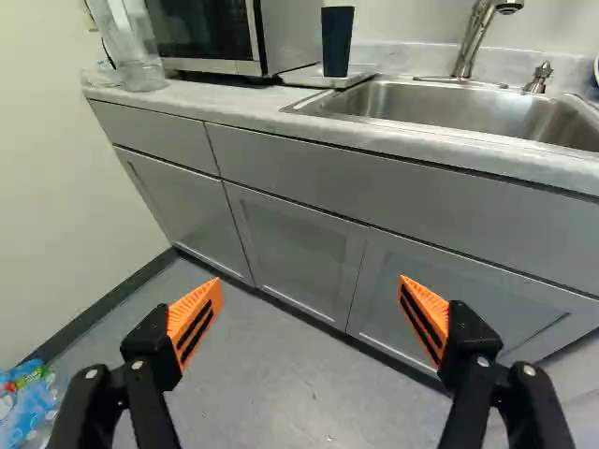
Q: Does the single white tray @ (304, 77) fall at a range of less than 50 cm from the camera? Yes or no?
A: no
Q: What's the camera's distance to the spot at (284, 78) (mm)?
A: 677 mm or so.
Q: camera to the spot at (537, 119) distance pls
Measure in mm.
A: The depth is 592 mm.
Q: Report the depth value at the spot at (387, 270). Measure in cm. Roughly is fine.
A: Its depth is about 59 cm.
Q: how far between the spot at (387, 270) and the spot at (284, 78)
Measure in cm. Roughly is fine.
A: 64 cm or so.
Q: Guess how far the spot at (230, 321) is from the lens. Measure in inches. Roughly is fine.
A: 42 in.
